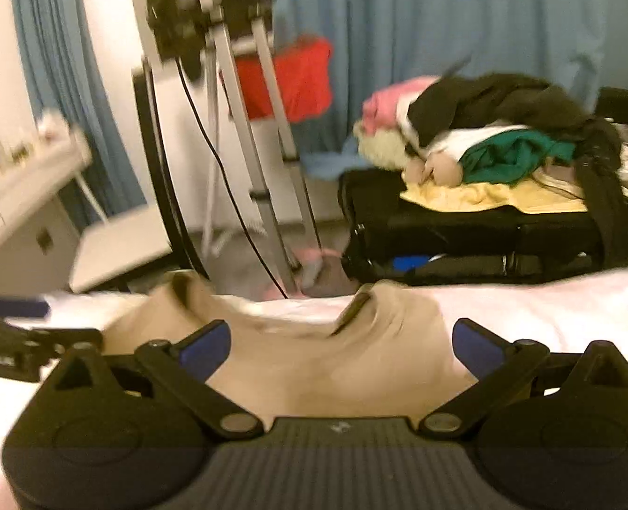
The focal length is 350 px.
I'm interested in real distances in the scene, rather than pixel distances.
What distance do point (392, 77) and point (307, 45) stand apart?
1.421 feet

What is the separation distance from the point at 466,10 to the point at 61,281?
221.8 cm

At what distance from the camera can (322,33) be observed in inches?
38.14

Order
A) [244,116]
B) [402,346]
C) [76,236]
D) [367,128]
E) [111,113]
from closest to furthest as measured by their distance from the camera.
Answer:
[402,346]
[244,116]
[367,128]
[111,113]
[76,236]

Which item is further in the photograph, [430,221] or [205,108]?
[205,108]

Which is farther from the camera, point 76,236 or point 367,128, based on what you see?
point 76,236

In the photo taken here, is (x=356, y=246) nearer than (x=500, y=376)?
No

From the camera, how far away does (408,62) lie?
1003 mm

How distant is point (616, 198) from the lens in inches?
23.77

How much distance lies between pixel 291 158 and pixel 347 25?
0.508m

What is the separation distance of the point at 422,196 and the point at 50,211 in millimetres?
1830

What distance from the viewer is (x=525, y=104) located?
653 millimetres

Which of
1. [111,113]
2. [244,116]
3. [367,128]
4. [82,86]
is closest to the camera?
[244,116]

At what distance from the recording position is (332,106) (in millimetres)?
1103

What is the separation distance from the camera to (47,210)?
1459mm

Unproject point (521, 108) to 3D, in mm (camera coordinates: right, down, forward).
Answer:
(482, -342, 658)

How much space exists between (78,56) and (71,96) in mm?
204

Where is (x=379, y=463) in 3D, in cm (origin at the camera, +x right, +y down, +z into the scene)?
(1.0, 3.4, 4.8)

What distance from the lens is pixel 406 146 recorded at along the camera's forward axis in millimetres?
912

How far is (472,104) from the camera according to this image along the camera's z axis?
695mm

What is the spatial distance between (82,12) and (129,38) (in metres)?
0.320

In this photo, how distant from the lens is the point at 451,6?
0.842 meters

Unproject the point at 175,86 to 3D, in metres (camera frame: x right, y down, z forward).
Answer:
(-0.601, -0.702, 1.271)
